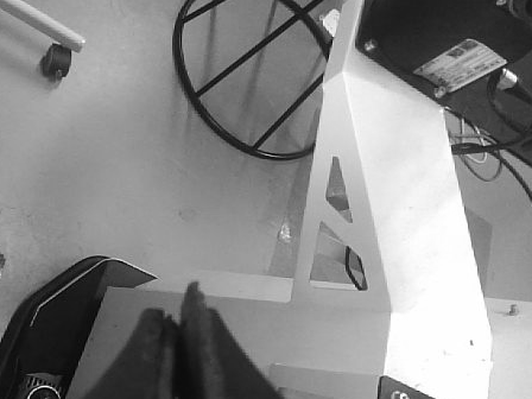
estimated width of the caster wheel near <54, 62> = 51 millimeters.
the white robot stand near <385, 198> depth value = 442 millimeters.
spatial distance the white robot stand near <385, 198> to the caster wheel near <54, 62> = 741 millimeters.
